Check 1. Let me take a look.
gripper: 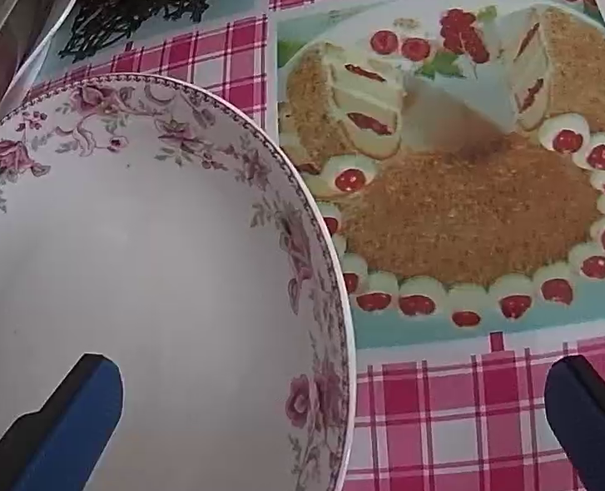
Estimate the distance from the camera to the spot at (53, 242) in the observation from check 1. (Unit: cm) Estimated at 17 cm.
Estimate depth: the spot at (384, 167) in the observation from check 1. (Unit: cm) Maybe 15 cm.
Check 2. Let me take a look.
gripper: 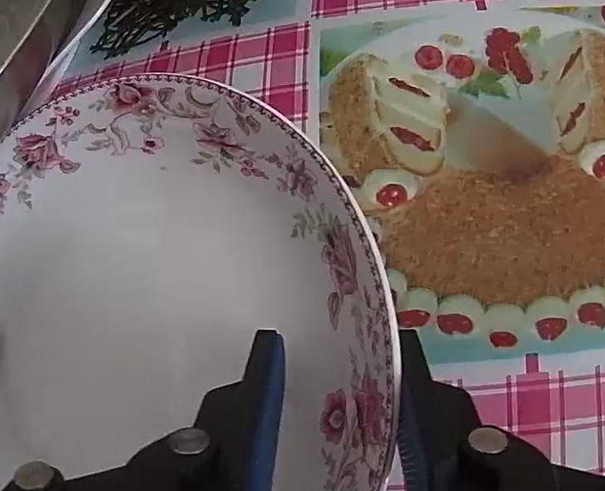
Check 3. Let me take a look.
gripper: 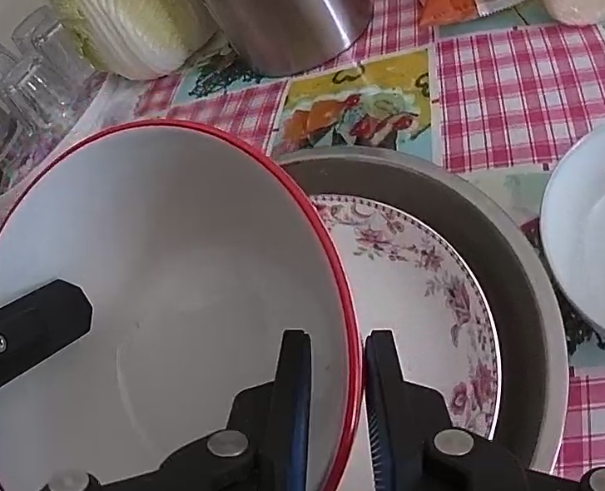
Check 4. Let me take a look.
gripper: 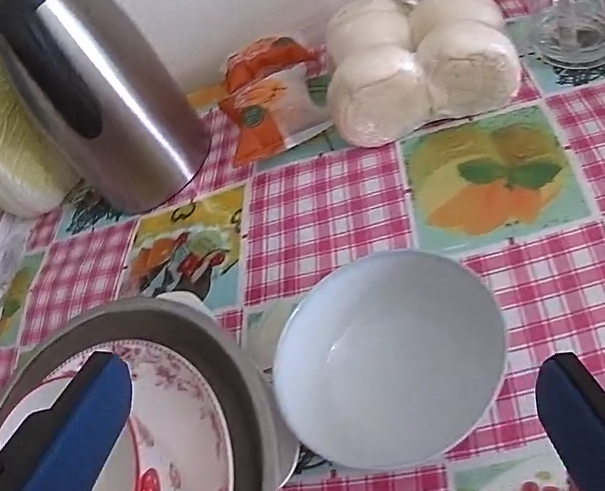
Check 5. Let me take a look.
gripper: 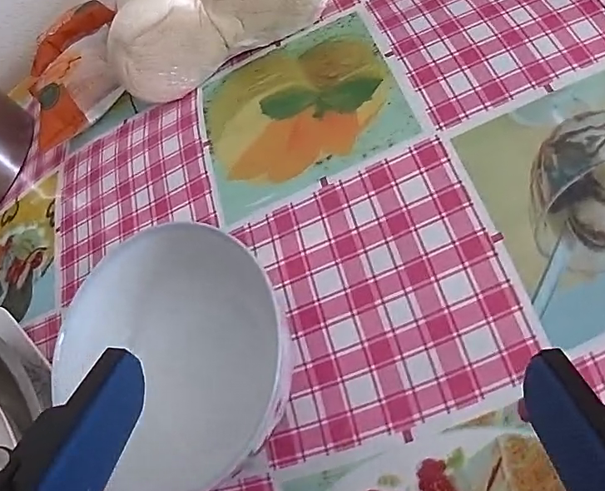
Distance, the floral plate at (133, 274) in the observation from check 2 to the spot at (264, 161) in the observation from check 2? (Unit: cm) Approximately 6 cm.
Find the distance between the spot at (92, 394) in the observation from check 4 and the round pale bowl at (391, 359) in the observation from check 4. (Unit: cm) Just about 19 cm.
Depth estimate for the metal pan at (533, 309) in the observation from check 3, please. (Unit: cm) I'd estimate 17 cm.
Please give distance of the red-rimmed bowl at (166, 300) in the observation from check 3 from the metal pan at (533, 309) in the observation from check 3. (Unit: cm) Looks like 13 cm.
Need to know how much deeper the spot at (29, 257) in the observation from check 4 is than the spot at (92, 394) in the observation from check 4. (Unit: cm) 41 cm more distance.
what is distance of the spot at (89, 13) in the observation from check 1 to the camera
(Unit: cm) Its depth is about 21 cm.
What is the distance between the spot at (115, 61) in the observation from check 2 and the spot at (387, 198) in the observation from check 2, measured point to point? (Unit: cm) 13 cm or so.
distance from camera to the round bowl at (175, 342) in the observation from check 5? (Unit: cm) The depth is 22 cm.
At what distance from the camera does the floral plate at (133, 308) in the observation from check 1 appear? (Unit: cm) Roughly 15 cm.
